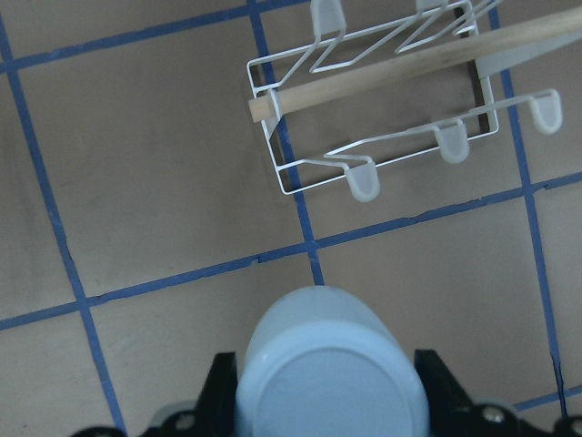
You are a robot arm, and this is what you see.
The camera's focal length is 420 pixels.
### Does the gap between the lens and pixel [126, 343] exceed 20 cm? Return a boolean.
true

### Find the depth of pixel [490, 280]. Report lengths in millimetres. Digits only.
452

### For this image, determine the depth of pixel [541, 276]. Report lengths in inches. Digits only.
18.0

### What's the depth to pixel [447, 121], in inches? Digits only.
16.9

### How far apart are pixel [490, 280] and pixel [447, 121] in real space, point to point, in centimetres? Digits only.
17.6

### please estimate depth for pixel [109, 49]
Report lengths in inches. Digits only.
15.7

